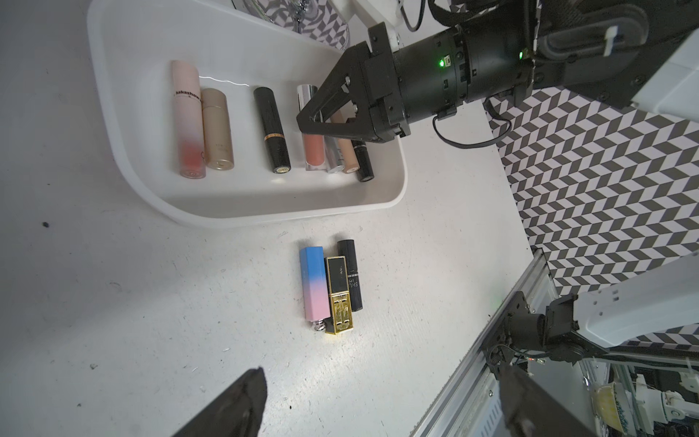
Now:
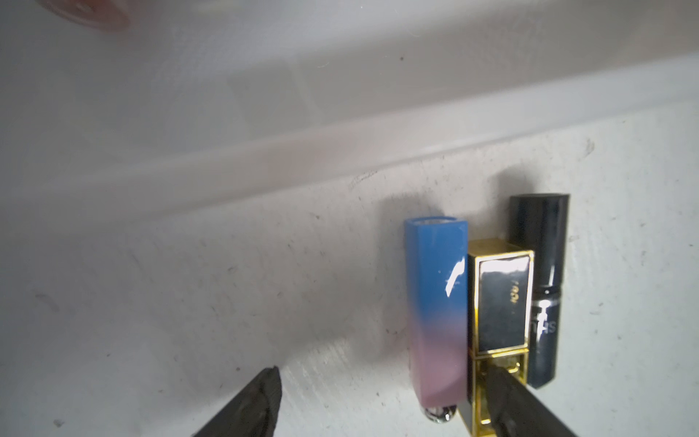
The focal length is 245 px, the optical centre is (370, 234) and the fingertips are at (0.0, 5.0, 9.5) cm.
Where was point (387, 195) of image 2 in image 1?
[292, 241]
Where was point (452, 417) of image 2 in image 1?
[325, 330]
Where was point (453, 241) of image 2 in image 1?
[318, 252]
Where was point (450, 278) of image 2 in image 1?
[318, 266]
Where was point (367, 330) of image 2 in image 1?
[285, 299]
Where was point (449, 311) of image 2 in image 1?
[319, 279]
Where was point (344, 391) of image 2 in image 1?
[274, 332]
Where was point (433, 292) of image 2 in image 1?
[313, 271]
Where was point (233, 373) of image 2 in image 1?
[216, 325]
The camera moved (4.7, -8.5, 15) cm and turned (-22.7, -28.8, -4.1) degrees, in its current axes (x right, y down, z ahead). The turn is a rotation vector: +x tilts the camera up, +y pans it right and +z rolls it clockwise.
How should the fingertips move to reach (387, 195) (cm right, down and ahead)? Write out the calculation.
Same point in image 1: (292, 241)
Lens distortion: small
Without the rotation = (292, 241) rotated by (22.7, 28.8, 4.1) degrees = (422, 137)
Disparity in y = 137 − 195 = -58 px
Pixels from centre = 137 − 234 = -97 px
Depth = (focal length × move down − pixels from centre × move ahead) / disparity = (245 × (-8.5) − (-97) × 15) / (-58) = (-2082.5 − (-1455)) / (-58) = -627.5 / (-58) = 10.8 cm
Right of the camera = (x − centre x) × depth / focal length = (387 − 370) × 10.8 / 245 = 0.7 cm
Down from the camera = (y − centre y) × depth / focal length = (195 − 234) × 10.8 / 245 = -1.7 cm
From the fingertips = (right, down, depth) − fingertips = (0.7, -1.7, 10.8) − (0.0, 5.0, 9.5) = (0.7, -6.7, 1.3) cm
Between the fingers? no
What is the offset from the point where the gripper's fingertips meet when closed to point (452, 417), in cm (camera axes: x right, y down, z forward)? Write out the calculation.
Same point in image 1: (325, 330)
Lens distortion: small
Without the rotation = (325, 330) rotated by (22.7, 28.8, 4.1) degrees = (449, 229)
Disparity in y = 229 − 417 = -188 px
Pixels from centre = 229 − 234 = -5 px
Depth = (focal length × move down − pixels from centre × move ahead) / disparity = (245 × (-8.5) − (-5) × 15) / (-188) = (-2082.5 − (-75)) / (-188) = -2007.5 / (-188) = 10.7 cm
Right of the camera ≈ 3.5 cm
Down from the camera ≈ 7.5 cm
From the fingertips = (right, down, depth) − fingertips = (3.5, 7.5, 10.7) − (0.0, 5.0, 9.5) = (3.5, 2.5, 1.2) cm
Between the fingers? no
